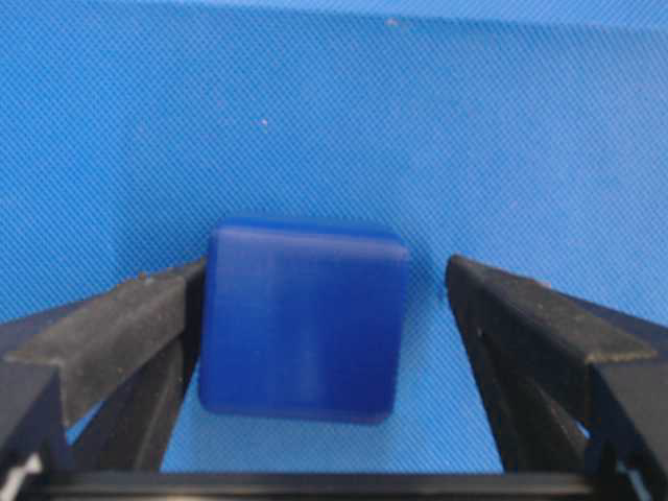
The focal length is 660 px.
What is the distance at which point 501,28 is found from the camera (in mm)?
171

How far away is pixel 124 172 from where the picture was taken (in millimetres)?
172

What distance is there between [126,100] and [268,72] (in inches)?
1.46

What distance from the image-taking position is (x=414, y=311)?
0.178 m

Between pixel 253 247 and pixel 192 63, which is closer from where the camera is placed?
pixel 253 247

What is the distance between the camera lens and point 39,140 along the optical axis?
17.0 cm

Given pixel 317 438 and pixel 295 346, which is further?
pixel 317 438

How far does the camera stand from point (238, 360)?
5.28 inches

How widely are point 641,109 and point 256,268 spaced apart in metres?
0.115

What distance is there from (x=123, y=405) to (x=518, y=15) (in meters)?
0.134

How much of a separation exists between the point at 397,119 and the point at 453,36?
0.026 meters

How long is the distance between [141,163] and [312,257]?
0.219 feet

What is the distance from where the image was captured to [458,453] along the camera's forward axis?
0.183 m

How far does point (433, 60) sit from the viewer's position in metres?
0.171

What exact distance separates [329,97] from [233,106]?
0.98 inches

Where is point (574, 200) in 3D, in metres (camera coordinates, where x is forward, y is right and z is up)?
(0.177, 0.067, 0.012)

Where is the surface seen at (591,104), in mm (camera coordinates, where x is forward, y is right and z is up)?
(174, 71, 37)

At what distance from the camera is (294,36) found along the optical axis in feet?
0.556

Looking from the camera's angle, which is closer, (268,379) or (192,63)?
(268,379)

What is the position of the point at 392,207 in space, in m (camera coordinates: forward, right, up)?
(0.176, 0.019, 0.010)

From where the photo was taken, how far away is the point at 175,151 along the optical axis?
0.564 feet
